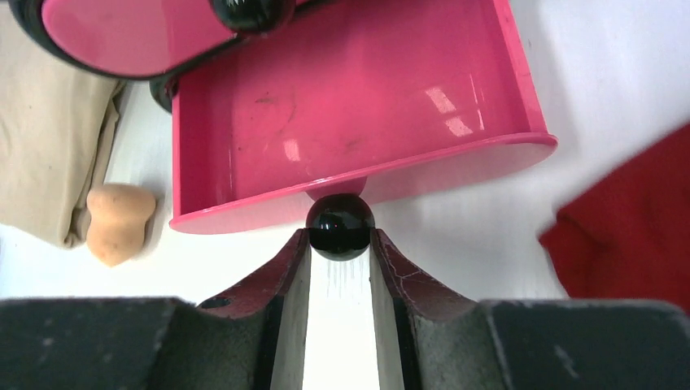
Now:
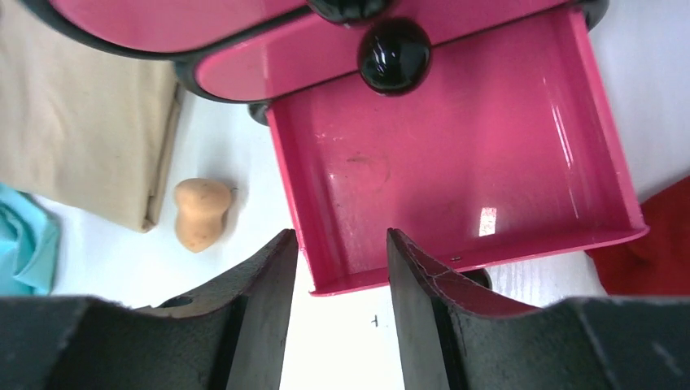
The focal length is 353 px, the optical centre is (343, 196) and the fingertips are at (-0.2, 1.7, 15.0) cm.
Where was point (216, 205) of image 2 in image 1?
[132, 209]
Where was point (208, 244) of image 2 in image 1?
[123, 256]
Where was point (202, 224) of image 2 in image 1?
[112, 230]
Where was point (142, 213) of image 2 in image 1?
[65, 225]
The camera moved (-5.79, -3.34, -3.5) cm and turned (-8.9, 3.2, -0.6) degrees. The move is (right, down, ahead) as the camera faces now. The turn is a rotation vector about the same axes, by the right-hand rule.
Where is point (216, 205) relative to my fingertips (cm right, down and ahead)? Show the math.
Match in image 1: (132, 209)
Lens distortion: small
Corrected for the turn = (132, 209) rotated by (8.9, -3.2, 0.6) degrees = (103, 151)
Shift in x = 103 - 216 = -113 px
Pixels from centre = 103 - 343 = -240 px
Depth = (focal length * move right - pixels from centre * move ahead) / shift = (353 * (-5.79) - (-240) * (-3.5)) / (-113) = (-2043.87 - 840) / (-113) = -2883.87 / (-113) = 25.5 cm
Right of the camera = (x - centre x) * depth / focal length = (216 - 343) * 25.5 / 353 = -9.2 cm
Down from the camera = (y - centre y) * depth / focal length = (205 - 196) * 25.5 / 353 = 0.7 cm
Offset = (right, down, depth) - fingertips = (-9.2, 0.7, 25.5) - (-0.2, 1.7, 15.0) = (-9.0, -1.0, 10.5) cm
Between the fingers? no
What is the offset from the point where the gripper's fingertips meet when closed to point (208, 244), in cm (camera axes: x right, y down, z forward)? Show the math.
Match in image 1: (123, 256)
Lens distortion: small
Corrected for the turn = (123, 256) rotated by (8.9, -3.2, 0.6) degrees = (98, 199)
Shift in x = 98 - 208 = -110 px
Pixels from centre = 98 - 343 = -245 px
Depth = (focal length * move right - pixels from centre * move ahead) / shift = (353 * (-5.79) - (-245) * (-3.5)) / (-110) = (-2043.87 - 857.5) / (-110) = -2901.37 / (-110) = 26.4 cm
Right of the camera = (x - centre x) * depth / focal length = (208 - 343) * 26.4 / 353 = -10.1 cm
Down from the camera = (y - centre y) * depth / focal length = (244 - 196) * 26.4 / 353 = 3.6 cm
Offset = (right, down, depth) - fingertips = (-10.1, 3.6, 26.4) - (-0.2, 1.7, 15.0) = (-9.9, 1.9, 11.4) cm
Between the fingers? no
